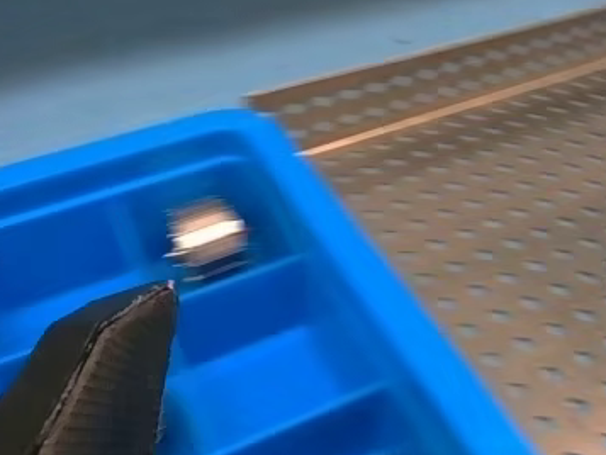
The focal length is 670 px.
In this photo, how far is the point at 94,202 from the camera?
0.249 meters

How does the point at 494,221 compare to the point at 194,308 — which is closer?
the point at 194,308

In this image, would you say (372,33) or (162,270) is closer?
(162,270)

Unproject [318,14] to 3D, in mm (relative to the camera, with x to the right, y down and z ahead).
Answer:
(11, -147, 455)

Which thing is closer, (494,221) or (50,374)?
(50,374)

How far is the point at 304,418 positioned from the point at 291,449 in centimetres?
1.1

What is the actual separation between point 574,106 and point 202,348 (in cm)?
25.8

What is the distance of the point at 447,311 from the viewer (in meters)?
0.263

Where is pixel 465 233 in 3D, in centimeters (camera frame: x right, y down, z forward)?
(7.3, 0.3, 29.7)

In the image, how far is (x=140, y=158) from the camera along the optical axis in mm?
252

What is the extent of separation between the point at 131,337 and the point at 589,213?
268 mm

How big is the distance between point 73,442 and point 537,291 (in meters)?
0.233

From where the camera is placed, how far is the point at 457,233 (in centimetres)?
29.7

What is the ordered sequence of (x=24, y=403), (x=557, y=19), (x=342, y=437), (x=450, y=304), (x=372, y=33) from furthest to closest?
(x=372, y=33) → (x=557, y=19) → (x=450, y=304) → (x=342, y=437) → (x=24, y=403)

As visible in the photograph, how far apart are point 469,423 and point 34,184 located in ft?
0.555

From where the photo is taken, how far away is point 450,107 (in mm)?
368

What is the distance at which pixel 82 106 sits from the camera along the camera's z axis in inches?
15.03

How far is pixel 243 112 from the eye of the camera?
26.8cm

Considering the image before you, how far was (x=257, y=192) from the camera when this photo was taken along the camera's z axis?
249 mm

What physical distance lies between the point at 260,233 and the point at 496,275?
102 mm

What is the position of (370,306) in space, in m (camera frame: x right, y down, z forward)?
(0.020, 0.023, 0.191)

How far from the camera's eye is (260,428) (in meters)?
0.218

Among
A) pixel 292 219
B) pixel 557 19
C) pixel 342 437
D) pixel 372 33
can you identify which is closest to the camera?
pixel 342 437
